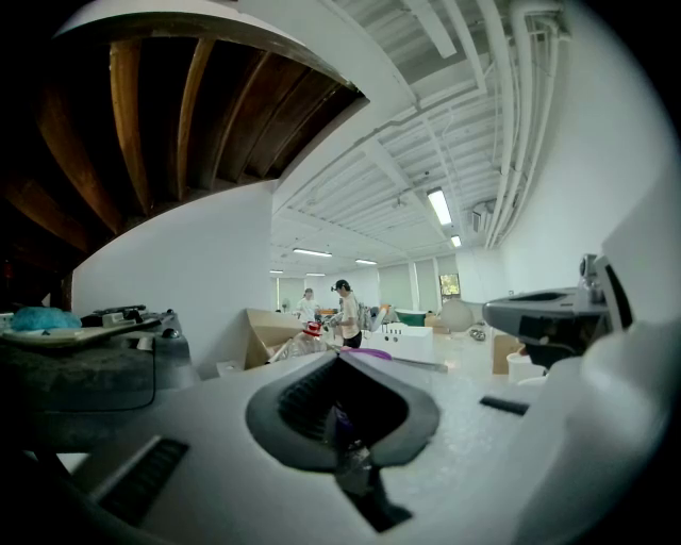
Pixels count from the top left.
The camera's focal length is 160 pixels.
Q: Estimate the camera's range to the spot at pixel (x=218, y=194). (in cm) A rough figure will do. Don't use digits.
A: One hundred sixteen centimetres
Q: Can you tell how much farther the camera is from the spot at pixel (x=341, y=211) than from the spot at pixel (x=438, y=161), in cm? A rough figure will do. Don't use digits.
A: One hundred nineteen centimetres
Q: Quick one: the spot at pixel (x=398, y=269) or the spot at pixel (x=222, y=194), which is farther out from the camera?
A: The spot at pixel (x=398, y=269)
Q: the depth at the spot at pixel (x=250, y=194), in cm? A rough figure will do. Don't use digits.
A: One hundred forty-two centimetres
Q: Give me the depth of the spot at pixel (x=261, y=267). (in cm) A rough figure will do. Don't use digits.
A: One hundred forty-eight centimetres
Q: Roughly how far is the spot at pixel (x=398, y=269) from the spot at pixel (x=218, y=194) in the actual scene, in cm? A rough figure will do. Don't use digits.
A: Five hundred sixty-four centimetres
